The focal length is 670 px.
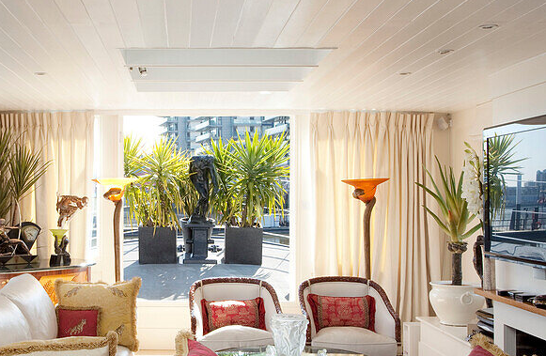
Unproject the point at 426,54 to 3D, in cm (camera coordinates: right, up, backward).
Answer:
(89, 73, -415)

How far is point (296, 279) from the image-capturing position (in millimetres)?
7061

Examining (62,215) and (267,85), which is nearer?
(267,85)

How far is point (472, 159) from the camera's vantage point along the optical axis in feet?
17.0

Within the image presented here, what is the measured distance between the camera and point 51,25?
319 centimetres

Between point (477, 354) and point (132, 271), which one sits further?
point (132, 271)

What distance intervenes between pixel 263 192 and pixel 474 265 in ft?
8.36

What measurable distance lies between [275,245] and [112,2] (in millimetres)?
5486

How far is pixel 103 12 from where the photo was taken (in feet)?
9.95

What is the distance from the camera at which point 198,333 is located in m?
5.14

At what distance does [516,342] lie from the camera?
4.74 m

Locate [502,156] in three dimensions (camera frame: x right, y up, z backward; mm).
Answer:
(1495, 137, -4695)

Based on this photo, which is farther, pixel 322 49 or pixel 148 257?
pixel 148 257

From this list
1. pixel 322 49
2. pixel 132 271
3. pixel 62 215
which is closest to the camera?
pixel 322 49

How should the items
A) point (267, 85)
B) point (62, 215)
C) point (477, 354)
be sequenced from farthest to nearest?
1. point (62, 215)
2. point (267, 85)
3. point (477, 354)

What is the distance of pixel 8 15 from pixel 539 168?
3.09m

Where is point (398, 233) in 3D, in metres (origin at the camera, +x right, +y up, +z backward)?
(1.24, -0.56, -6.95)

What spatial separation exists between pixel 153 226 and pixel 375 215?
2555 mm

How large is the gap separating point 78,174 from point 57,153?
29cm

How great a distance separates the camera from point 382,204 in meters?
6.96

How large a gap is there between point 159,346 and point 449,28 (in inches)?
175

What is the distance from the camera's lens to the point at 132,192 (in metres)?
7.55

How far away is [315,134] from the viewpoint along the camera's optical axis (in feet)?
22.7
